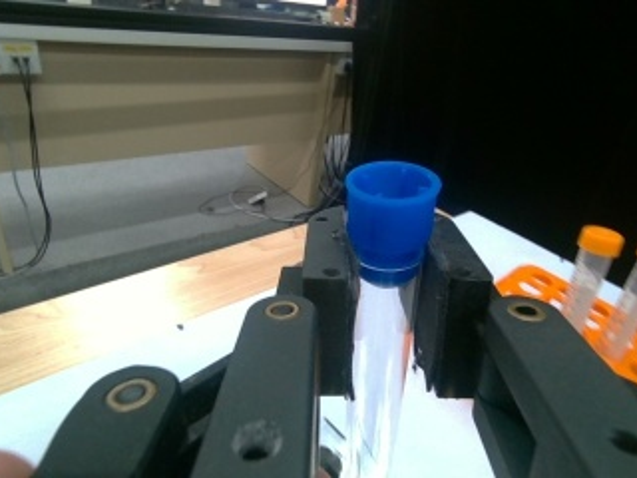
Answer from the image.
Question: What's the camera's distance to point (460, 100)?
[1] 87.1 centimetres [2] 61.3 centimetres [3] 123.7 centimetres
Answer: 3

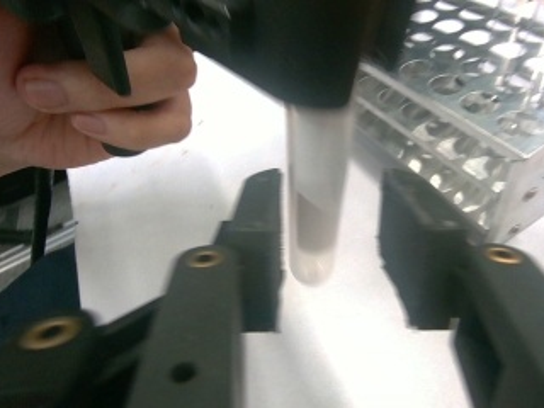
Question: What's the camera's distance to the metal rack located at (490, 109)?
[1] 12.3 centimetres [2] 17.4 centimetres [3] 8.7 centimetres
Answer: 2

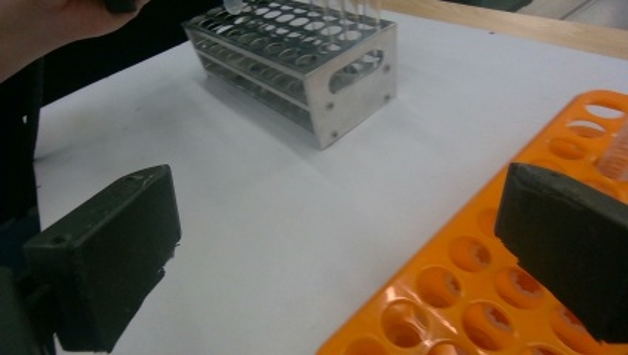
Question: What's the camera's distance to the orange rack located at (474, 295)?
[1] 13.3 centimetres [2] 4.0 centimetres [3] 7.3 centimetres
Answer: 1

